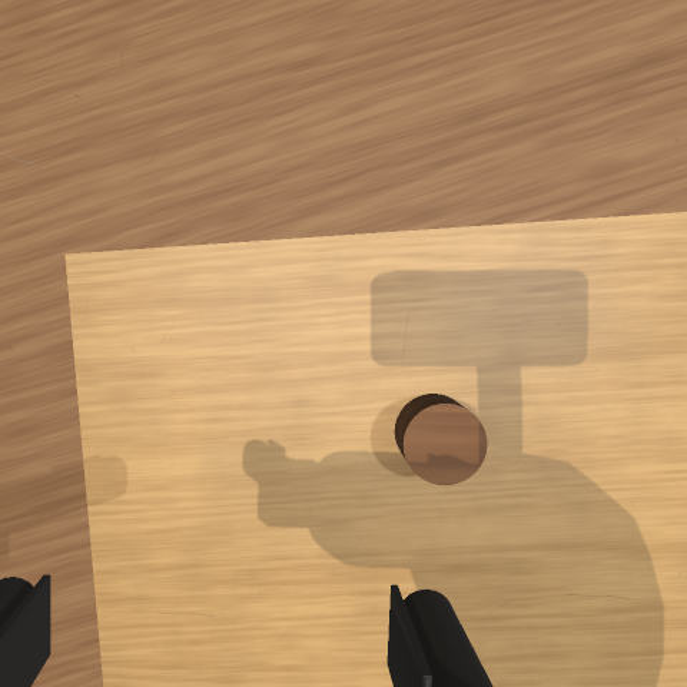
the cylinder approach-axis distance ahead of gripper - 17.3 cm
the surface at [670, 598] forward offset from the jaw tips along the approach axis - 19.6 cm
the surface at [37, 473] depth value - 34.1 cm
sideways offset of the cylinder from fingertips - Right: 8.5 cm
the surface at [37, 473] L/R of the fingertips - Left
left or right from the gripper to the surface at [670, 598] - Right
